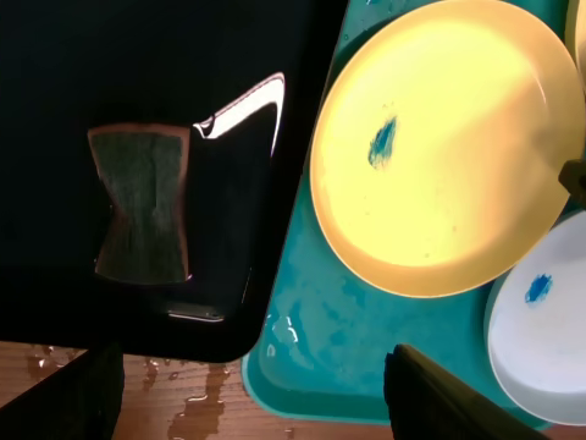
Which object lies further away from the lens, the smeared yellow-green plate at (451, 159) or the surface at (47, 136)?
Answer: I think the smeared yellow-green plate at (451, 159).
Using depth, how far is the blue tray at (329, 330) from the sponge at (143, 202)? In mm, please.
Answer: About 166 millimetres, straight-line.
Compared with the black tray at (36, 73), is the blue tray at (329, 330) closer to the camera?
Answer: no
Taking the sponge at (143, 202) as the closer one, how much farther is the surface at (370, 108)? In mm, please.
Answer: 39 millimetres, approximately.
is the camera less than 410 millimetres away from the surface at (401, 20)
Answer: yes
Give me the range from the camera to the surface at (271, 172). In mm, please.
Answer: The camera is 250 millimetres from the surface at (271, 172).
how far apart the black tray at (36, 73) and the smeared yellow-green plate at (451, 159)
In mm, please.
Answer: Straight line: 260 millimetres.
